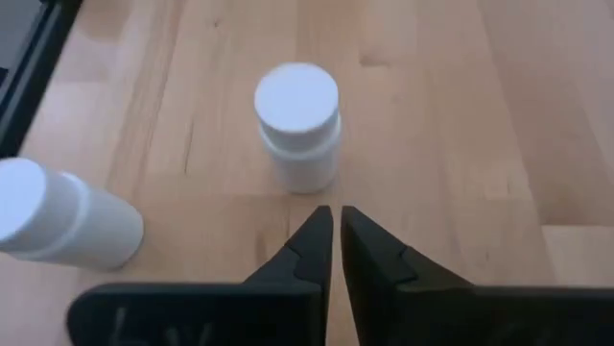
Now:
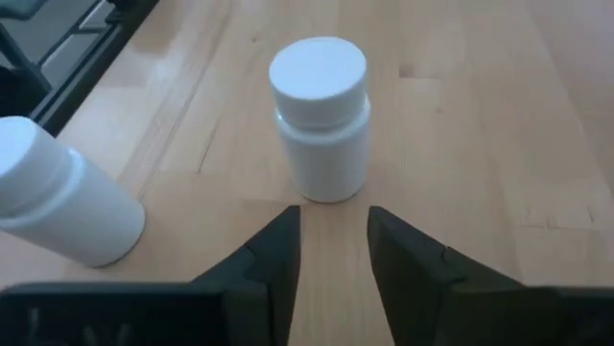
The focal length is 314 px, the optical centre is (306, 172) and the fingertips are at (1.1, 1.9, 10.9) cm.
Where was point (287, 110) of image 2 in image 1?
[273, 136]
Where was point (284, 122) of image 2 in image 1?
[270, 143]
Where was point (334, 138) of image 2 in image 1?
[313, 155]
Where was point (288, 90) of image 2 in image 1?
[274, 123]
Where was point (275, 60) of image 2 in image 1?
[259, 90]
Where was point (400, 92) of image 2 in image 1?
[361, 80]
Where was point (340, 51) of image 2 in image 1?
[314, 80]
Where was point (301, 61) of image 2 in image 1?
[282, 92]
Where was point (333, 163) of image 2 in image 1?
[312, 170]
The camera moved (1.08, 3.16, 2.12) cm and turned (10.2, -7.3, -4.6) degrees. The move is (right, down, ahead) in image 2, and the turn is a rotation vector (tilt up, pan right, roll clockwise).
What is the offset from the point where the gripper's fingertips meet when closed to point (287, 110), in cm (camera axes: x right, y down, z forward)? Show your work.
Match in image 1: (273, 136)
Lens distortion: small
Corrected for the turn = (273, 136) rotated by (-10.2, 7.3, 4.6) degrees = (314, 191)
Shift in y = 191 - 110 = 81 px
Pixels from centre = 191 - 172 = 19 px
Depth = (focal length · move down - pixels from centre · move ahead) / shift = (314 · 3.16 - 19 · 2.12) / 81 = (992.24 - 40.28) / 81 = 951.96 / 81 = 11.8 cm
Right of the camera = (x - centre x) · depth / focal length = (287 - 306) · 11.8 / 314 = -0.7 cm
Down from the camera = (y - centre y) · depth / focal length = (110 - 172) · 11.8 / 314 = -2.3 cm
Offset = (right, down, depth) - fingertips = (-0.7, -2.3, 11.8) - (1.1, 1.9, 10.9) = (-1.8, -4.2, 0.9) cm
Between the fingers? no
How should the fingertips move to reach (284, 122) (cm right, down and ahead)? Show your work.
Match in image 1: (270, 143)
Lens distortion: small
Corrected for the turn = (270, 143) rotated by (-10.2, 7.3, 4.6) degrees = (310, 198)
Shift in y = 198 - 122 = 76 px
Pixels from centre = 198 - 172 = 26 px
Depth = (focal length · move down - pixels from centre · move ahead) / shift = (314 · 3.16 - 26 · 2.12) / 76 = (992.24 - 55.12) / 76 = 937.12 / 76 = 12.3 cm
Right of the camera = (x - centre x) · depth / focal length = (284 - 306) · 12.3 / 314 = -0.9 cm
Down from the camera = (y - centre y) · depth / focal length = (122 - 172) · 12.3 / 314 = -2.0 cm
Offset = (right, down, depth) - fingertips = (-0.9, -2.0, 12.3) - (1.1, 1.9, 10.9) = (-2.0, -3.9, 1.4) cm
Between the fingers? no
